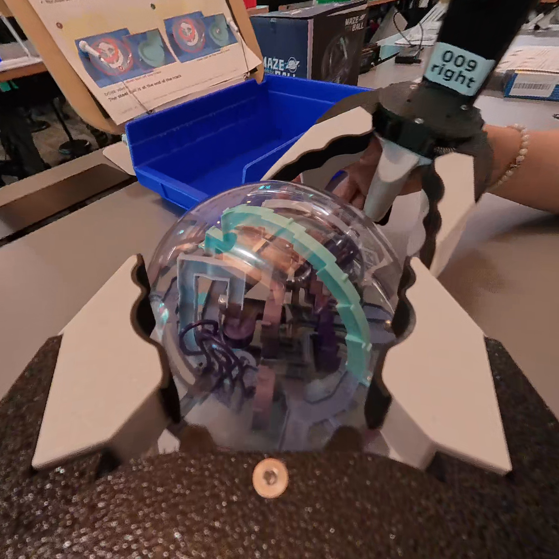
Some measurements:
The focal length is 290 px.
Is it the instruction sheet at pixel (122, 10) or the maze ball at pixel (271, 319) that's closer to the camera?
maze ball

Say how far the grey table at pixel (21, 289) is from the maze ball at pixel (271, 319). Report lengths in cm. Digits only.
33.8

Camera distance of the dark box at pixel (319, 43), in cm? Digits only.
54.2

